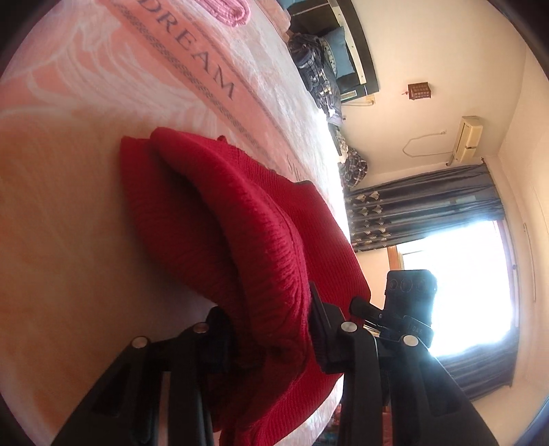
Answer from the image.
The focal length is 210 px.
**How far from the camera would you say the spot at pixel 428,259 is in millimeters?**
2214

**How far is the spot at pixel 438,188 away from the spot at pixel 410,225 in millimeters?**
743

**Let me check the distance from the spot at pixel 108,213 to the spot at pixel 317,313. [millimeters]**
119

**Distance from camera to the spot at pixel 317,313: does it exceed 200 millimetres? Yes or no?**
no

